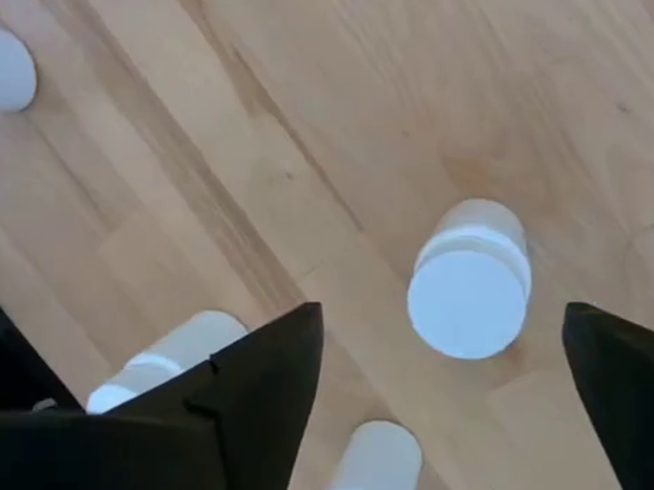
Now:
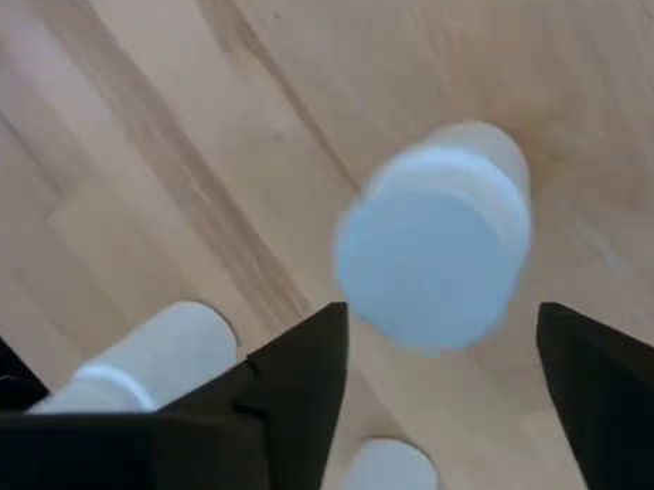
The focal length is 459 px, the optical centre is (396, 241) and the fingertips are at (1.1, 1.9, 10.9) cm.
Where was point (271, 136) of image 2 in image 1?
[283, 175]
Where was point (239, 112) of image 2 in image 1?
[259, 157]
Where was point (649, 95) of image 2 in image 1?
[553, 134]
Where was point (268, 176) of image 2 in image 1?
[280, 205]
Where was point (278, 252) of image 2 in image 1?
[287, 265]
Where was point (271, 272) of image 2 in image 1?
[281, 281]
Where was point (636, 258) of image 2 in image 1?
[558, 252]
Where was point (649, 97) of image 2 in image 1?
[553, 135]
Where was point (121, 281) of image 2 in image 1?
[153, 296]
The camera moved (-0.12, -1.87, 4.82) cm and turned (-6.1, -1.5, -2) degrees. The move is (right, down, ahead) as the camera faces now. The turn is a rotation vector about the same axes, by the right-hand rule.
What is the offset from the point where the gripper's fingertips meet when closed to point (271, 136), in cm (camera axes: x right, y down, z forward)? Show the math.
Match in image 1: (283, 175)
Lens distortion: small
Without the rotation = (283, 175) rotated by (6.1, 1.5, 2) degrees = (297, 121)
Disparity in x = 297 - 271 = 26 px
Pixels from centre = 297 - 396 = -99 px
Depth = (focal length * move right - pixels from centre * move ahead) / disparity = (459 * (-0.12) - (-99) * 4.82) / 26 = (-55.08 - (-477.18)) / 26 = 422.1 / 26 = 16.2 cm
Right of the camera = (x - centre x) * depth / focal length = (271 - 396) * 16.2 / 459 = -4.4 cm
Down from the camera = (y - centre y) * depth / focal length = (136 - 241) * 16.2 / 459 = -3.7 cm
Offset = (right, down, depth) - fingertips = (-4.4, -3.7, 16.2) - (1.1, 1.9, 10.9) = (-5.5, -5.6, 5.3) cm
Would the fingertips close on that exact spot? no
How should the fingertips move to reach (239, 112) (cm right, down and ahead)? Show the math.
Match in image 1: (259, 157)
Lens distortion: small
Without the rotation = (259, 157) rotated by (6.1, 1.5, 2) degrees = (273, 101)
Disparity in x = 273 - 239 = 34 px
Pixels from centre = 273 - 396 = -123 px
Depth = (focal length * move right - pixels from centre * move ahead) / disparity = (459 * (-0.12) - (-123) * 4.82) / 34 = (-55.08 - (-592.86)) / 34 = 537.78 / 34 = 15.8 cm
Right of the camera = (x - centre x) * depth / focal length = (239 - 396) * 15.8 / 459 = -5.4 cm
Down from the camera = (y - centre y) * depth / focal length = (112 - 241) * 15.8 / 459 = -4.4 cm
Offset = (right, down, depth) - fingertips = (-5.4, -4.4, 15.8) - (1.1, 1.9, 10.9) = (-6.5, -6.3, 4.9) cm
Would the fingertips close on that exact spot? no
